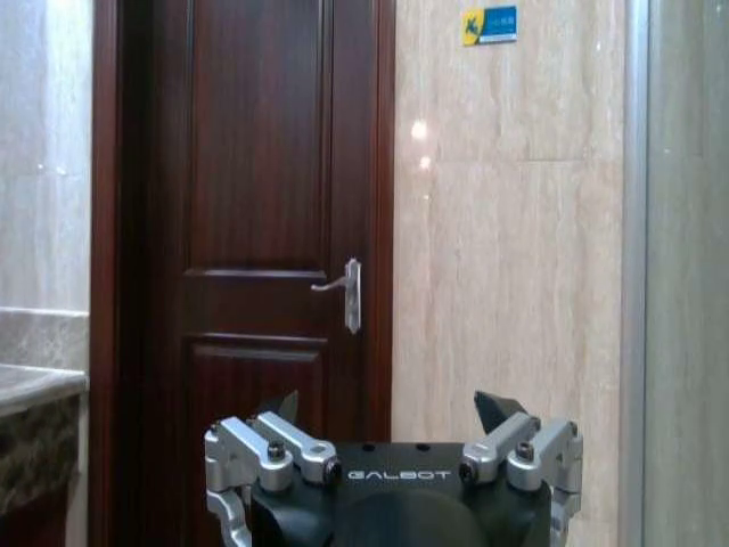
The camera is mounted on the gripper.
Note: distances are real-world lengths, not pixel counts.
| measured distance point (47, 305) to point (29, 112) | 42.9cm |
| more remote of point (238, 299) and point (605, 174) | Point (238, 299) |
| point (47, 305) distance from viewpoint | 104.3cm |
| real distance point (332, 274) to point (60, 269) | 77.2cm |
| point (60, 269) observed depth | 104.1cm |
